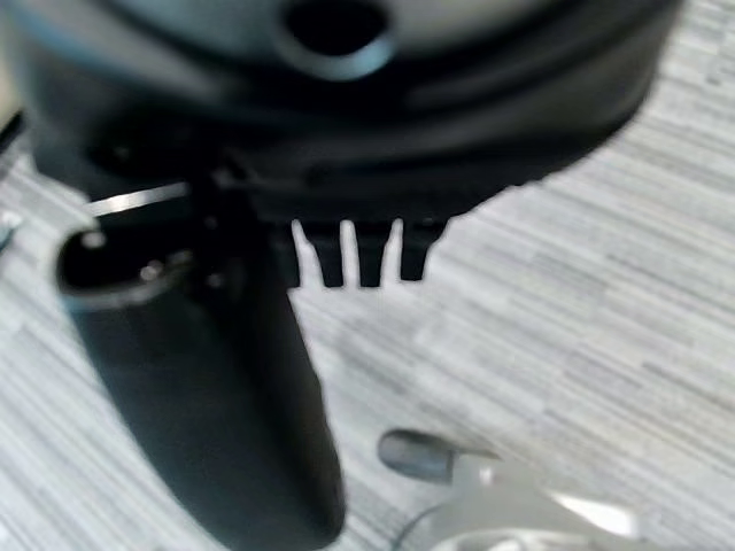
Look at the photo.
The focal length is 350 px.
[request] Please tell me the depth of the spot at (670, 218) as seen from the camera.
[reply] ~61.0 cm
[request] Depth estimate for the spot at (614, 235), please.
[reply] ~61.8 cm
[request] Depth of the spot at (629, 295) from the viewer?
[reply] ~59.1 cm
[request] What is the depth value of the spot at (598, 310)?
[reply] ~59.3 cm
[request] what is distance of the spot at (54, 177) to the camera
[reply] ~6.6 cm
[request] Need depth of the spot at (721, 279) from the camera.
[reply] ~57.4 cm
